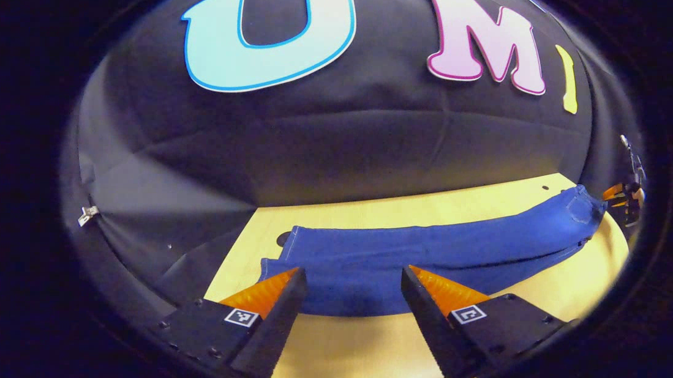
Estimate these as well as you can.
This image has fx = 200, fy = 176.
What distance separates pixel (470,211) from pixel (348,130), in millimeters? Around 355 millimeters, point to point.
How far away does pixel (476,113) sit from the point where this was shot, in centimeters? It's about 28.9 centimeters away.
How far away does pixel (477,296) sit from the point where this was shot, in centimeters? Close to 7.9 centimeters.
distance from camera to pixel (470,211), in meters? 0.388 meters or so.
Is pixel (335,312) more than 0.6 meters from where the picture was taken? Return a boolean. False
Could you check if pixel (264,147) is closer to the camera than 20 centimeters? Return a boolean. False
